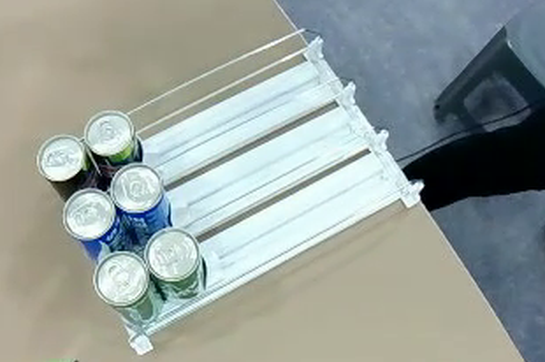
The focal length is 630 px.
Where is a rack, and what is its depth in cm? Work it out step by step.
Location: (275, 167)
Endpoints: (187, 105), (276, 265)
Apparent span = √((276 − 187)² + (265 − 105)²) = 183 px
True span ≈ 23.2 cm
Distance from the camera = focal length × true span / apparent span = 630 × 23.2 / 183 = 79.9 cm
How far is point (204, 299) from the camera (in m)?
0.71
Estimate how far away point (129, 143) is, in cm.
64.0
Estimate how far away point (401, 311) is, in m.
0.71
